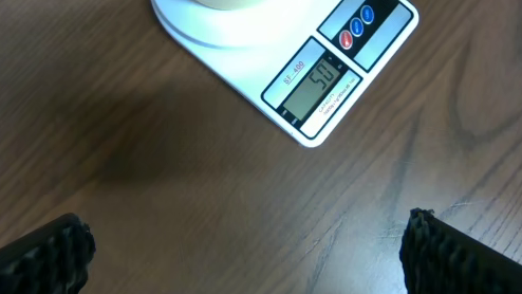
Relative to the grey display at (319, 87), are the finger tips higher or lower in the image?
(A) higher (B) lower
B
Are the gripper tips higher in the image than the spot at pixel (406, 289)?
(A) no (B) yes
B
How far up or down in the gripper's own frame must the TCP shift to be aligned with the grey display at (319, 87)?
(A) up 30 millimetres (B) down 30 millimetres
B
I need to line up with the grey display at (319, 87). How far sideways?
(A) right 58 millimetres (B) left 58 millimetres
A
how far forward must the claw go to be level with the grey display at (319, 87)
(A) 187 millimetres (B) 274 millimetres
A
